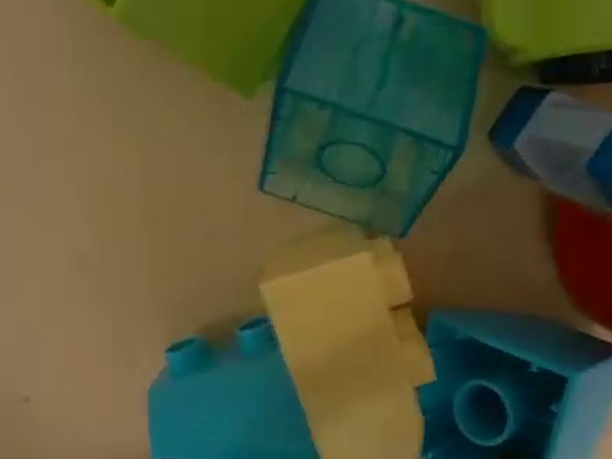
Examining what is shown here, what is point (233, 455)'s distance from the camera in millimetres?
107

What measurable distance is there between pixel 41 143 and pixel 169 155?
0.03m

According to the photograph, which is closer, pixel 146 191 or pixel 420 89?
pixel 420 89

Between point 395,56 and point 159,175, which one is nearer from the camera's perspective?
point 395,56

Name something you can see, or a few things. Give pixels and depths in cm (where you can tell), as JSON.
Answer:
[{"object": "teal hollow block", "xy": [515, 393], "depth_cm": 11.0}, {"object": "pale yellow block", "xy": [349, 371], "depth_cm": 9.9}, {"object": "clear teal block", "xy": [368, 99]}]

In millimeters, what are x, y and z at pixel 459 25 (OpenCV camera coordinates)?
(28, -38, 108)

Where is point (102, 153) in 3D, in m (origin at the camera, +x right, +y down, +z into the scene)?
(-0.044, -0.016, 0.128)

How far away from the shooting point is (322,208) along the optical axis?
0.400 ft

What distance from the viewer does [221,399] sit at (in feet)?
0.37

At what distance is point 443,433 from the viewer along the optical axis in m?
0.12

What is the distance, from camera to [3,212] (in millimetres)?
131

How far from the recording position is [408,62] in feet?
0.34

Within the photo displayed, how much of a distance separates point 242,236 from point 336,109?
0.04 meters

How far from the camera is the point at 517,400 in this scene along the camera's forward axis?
0.11m

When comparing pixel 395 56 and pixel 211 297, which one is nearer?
pixel 395 56

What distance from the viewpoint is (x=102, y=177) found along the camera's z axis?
0.13 m
